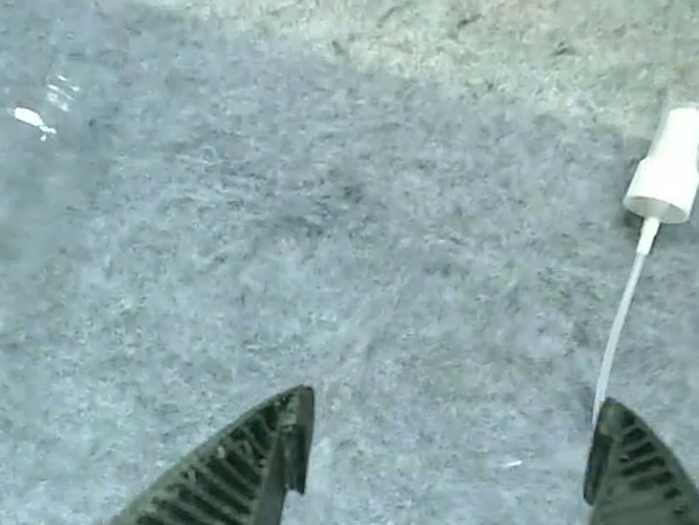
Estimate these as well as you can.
1. For this image, determine the depth of the carpeted table @ (367, 230). Measure in centimeters.
26
2. Compare the point at (655, 391) with the point at (120, 143): which one is closer to the camera?
point at (655, 391)
3. So how far away from us is the point at (428, 497) in this picture? Measure in centimeters.
24
4. The point at (121, 432) — depth? Measure in centimeters.
26
5. I need the actual distance from the point at (120, 143) to the carpeted table @ (367, 230), not the on-screen one. Measure in centimeters.
11
